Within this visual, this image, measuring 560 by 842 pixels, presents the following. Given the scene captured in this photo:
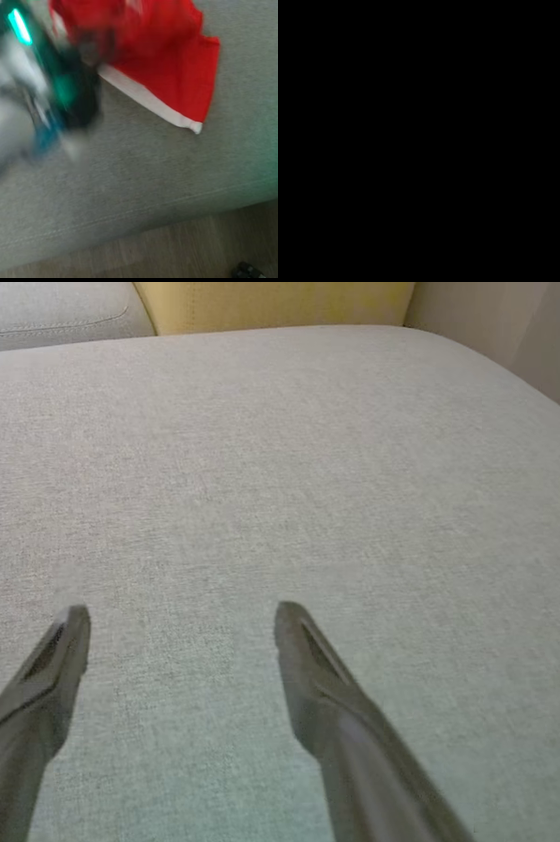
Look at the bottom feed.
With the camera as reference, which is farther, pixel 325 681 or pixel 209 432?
pixel 209 432

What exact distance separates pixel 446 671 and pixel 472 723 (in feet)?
0.072

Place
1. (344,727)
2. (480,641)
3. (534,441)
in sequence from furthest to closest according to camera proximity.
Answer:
(534,441) → (480,641) → (344,727)

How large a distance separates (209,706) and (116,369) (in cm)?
28.1

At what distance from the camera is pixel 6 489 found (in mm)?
243

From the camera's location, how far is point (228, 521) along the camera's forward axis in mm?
253

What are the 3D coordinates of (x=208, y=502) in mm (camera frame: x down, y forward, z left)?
(-33, 261, 39)

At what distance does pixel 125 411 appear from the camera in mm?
310

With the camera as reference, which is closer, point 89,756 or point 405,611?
point 89,756

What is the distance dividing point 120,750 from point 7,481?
0.561ft

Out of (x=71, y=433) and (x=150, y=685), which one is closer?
(x=150, y=685)

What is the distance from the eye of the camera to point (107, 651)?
0.194 m

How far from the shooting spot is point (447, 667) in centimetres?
22.1

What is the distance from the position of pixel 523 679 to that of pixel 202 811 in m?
0.144

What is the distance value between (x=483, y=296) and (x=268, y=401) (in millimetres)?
308

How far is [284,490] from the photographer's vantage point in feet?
0.905

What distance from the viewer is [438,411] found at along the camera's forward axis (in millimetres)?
357

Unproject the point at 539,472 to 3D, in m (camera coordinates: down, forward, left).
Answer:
(-0.055, 0.323, -0.156)

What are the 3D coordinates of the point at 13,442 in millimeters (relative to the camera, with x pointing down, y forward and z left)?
(-78, 274, 170)

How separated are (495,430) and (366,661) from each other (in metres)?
0.215

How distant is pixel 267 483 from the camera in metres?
0.277

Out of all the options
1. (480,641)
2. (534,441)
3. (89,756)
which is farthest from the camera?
(534,441)

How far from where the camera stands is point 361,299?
1.832ft
